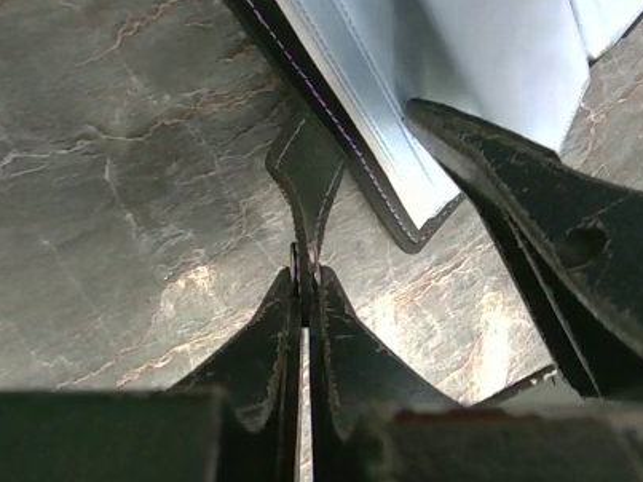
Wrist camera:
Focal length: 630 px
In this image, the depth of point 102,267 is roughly 0.143 meters.
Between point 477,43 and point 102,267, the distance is 0.107 meters.
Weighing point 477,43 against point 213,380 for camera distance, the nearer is point 213,380.
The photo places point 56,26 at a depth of 0.120 meters.
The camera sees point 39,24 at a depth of 0.118 meters.
